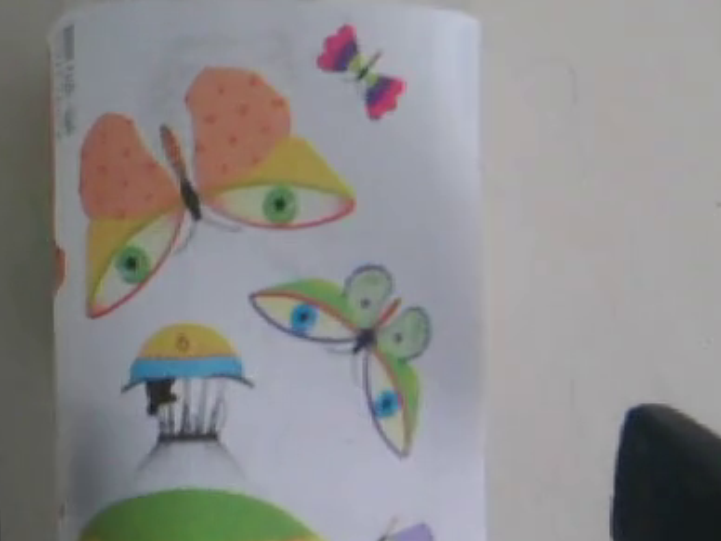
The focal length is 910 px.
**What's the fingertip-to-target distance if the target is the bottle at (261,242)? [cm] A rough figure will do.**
About 3 centimetres

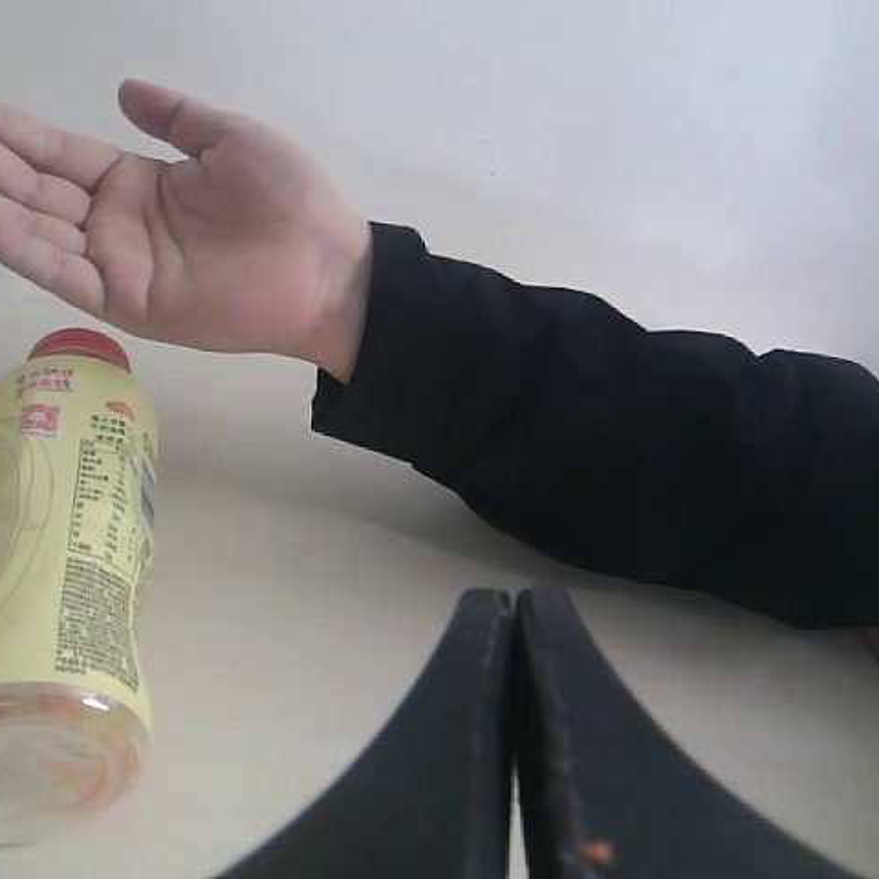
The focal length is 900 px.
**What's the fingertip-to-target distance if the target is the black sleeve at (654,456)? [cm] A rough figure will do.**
About 27 centimetres

